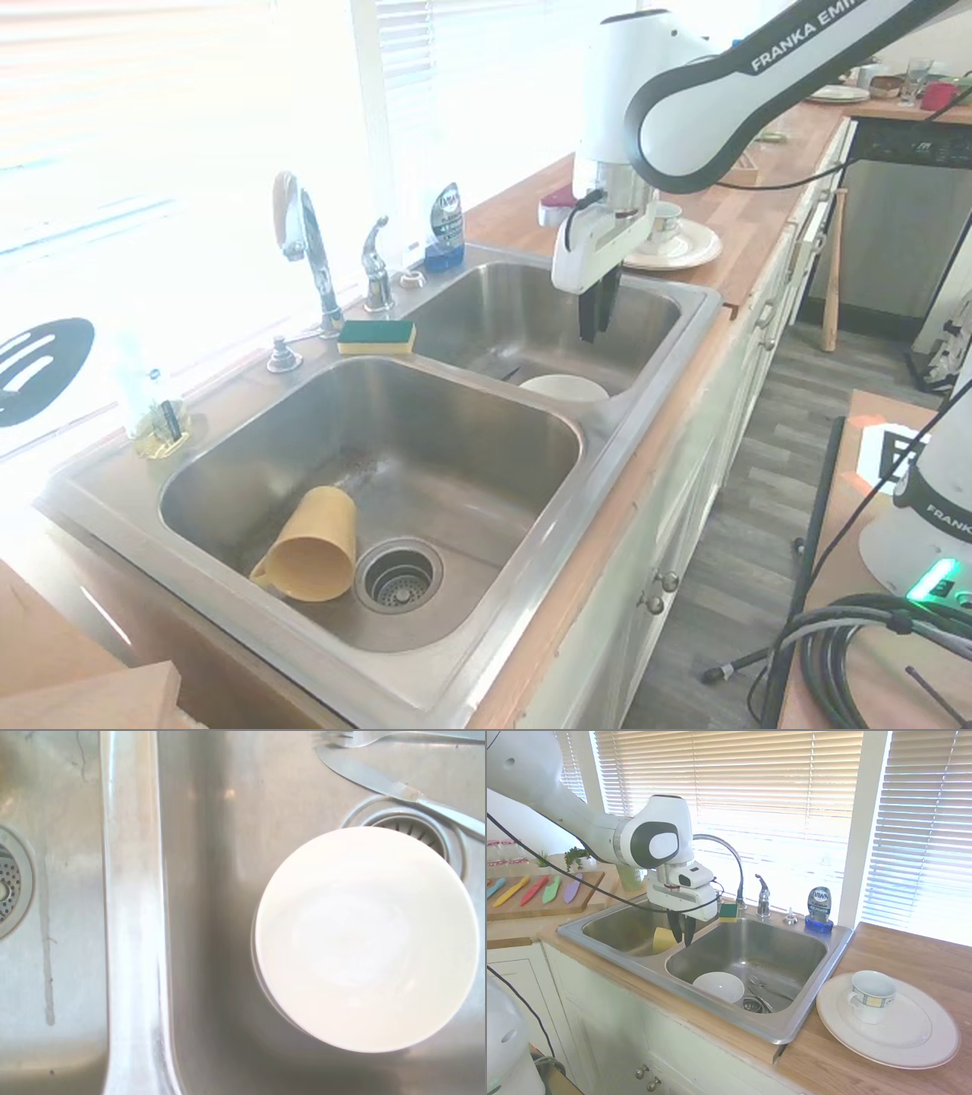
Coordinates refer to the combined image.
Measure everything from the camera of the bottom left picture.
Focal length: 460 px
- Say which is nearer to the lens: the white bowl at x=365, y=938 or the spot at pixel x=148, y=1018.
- the spot at pixel x=148, y=1018
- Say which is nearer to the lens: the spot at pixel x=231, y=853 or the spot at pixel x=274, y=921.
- the spot at pixel x=274, y=921
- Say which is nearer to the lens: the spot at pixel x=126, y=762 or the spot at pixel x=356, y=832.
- the spot at pixel x=126, y=762
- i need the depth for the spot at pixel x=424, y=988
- 33.7 centimetres
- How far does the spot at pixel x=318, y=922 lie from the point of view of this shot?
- 35.0 centimetres
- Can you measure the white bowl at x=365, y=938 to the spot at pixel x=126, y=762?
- 21.3 centimetres
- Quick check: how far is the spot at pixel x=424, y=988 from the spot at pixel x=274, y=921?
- 12.1 centimetres
